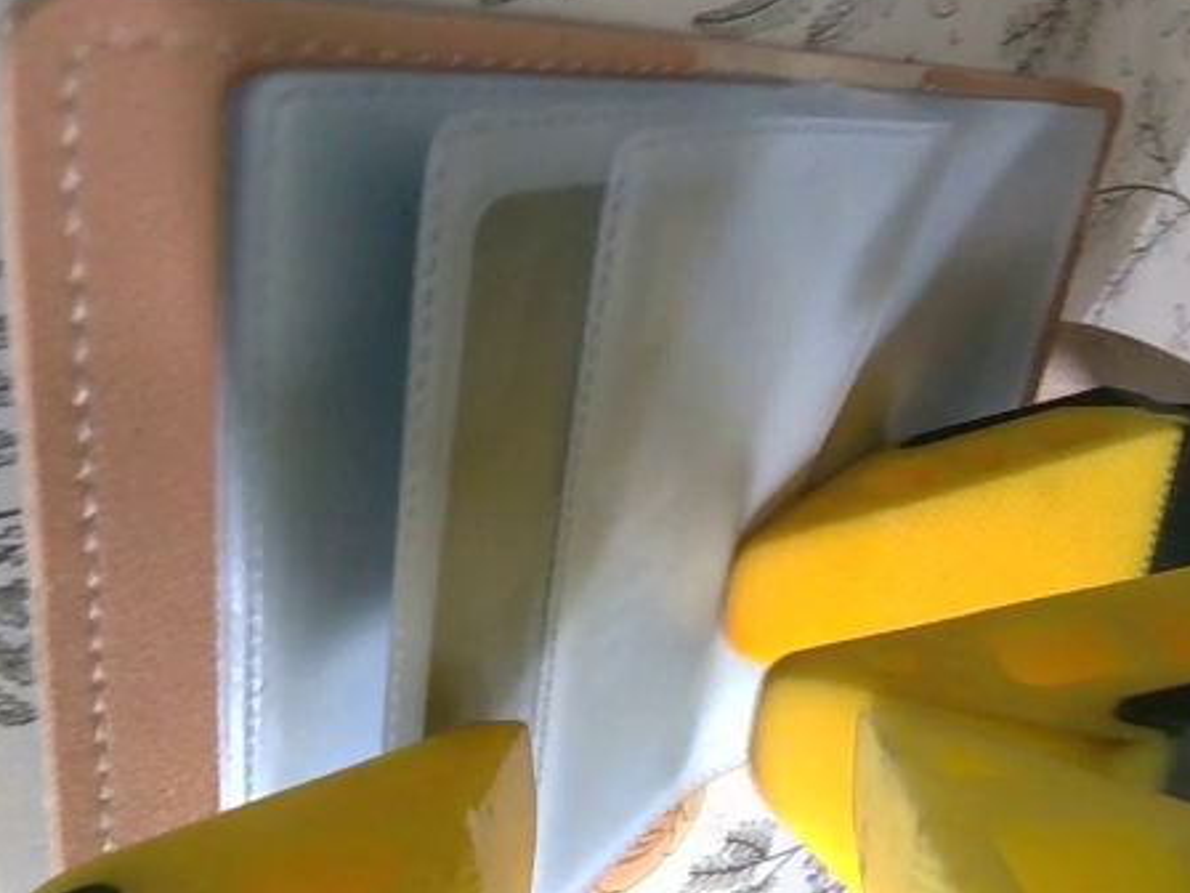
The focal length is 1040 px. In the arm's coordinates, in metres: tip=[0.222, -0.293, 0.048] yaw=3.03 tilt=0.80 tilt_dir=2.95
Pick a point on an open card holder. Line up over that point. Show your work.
Open card holder: at (136, 415)
Spot straight below the gripper: (514, 626)
Error right in the image ≈ -0.028 m
Error up in the image ≈ 0.037 m
Image right, in the arm's axes = (cos(yaw), sin(yaw)) = (cos(3.03), sin(3.03)) = (-0.994, 0.111)
Image up, in the arm's axes = (-sin(yaw), cos(yaw)) = (-0.111, -0.994)
Move = error right · image right + error up · image up = -0.028 · (-0.994, 0.111) + 0.037 · (-0.111, -0.994) = (0.024, -0.040) m
New position = tip + move = (0.222, -0.293) + (0.024, -0.040) = (0.246, -0.333) m
Distance to move = √(0.024² + (-0.040)²) = 0.047 m
Lined up to begin with (within 0.02 m)? 0.047 ≥ 0.02, so no
